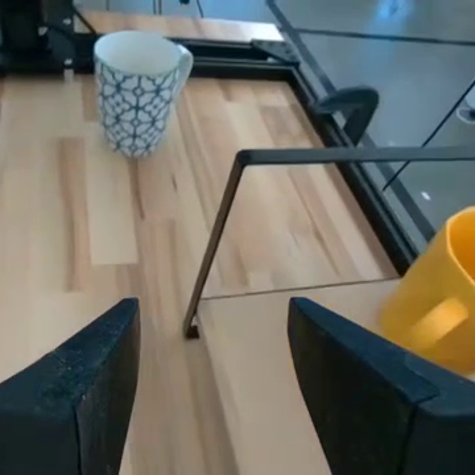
**Question:** If the orange mug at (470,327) were shoved to the left across the picture, would it head toward the edge or the middle?
**Answer:** The middle.

**Question:** Pushing it toward the image centre, which direction does the handle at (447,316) go: left or right?
**Answer:** Left.

**Question:** To slide the handle to the horizontal centre of the photo, which way should it move, right or left?
**Answer:** Left.

**Question:** If a crop mistakenly cut the orange mug out of the photo, which half was removed, left or right?
**Answer:** Right.

